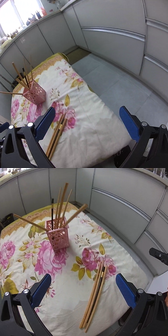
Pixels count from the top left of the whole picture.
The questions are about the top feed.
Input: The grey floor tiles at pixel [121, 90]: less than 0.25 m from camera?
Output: No.
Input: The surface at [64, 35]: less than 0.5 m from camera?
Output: No.
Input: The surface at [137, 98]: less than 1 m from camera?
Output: Yes.
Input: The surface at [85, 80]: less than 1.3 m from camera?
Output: Yes.
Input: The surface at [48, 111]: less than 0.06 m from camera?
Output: No.
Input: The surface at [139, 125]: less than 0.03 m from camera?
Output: No.
